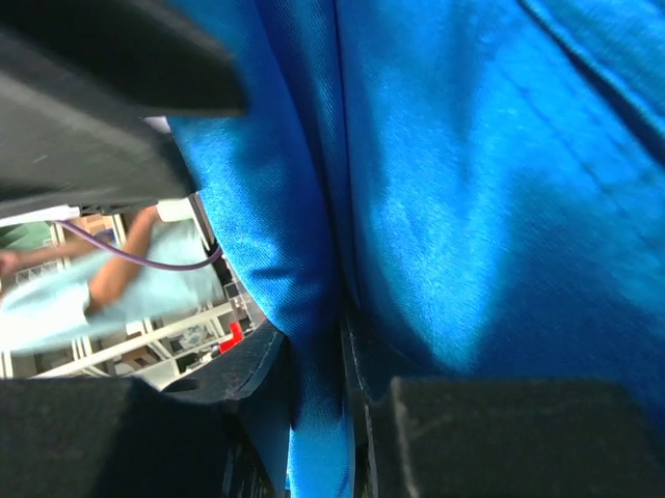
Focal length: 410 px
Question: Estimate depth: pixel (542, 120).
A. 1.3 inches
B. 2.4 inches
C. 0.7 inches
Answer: B.

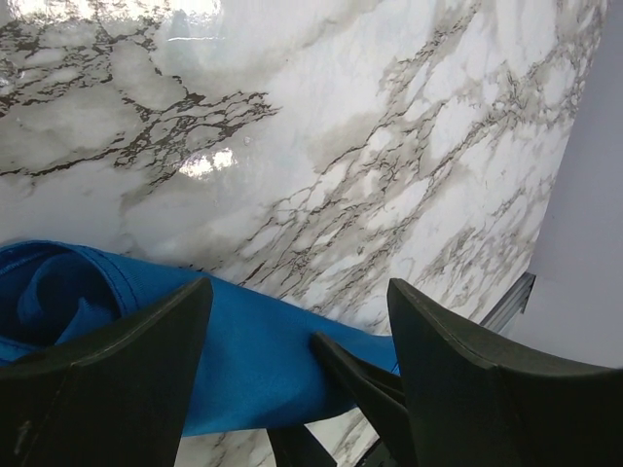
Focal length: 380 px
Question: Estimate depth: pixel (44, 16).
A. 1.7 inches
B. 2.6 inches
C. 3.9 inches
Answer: C.

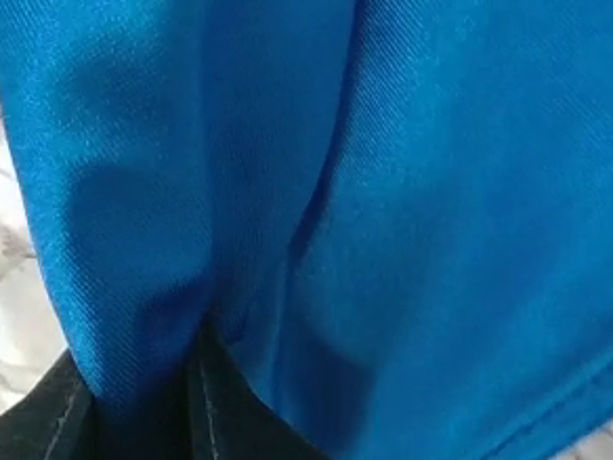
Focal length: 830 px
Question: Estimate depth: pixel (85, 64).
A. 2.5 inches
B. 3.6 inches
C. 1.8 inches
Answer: B.

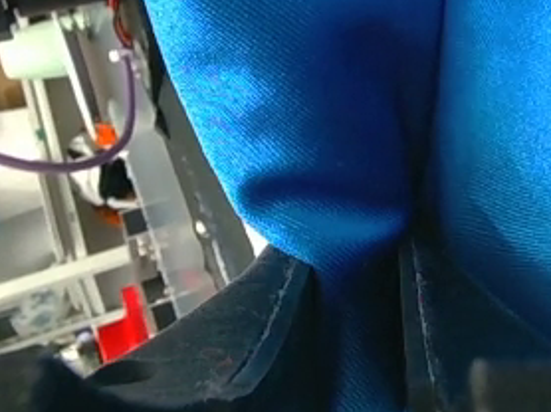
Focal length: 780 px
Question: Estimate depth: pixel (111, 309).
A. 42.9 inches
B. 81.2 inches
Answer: B.

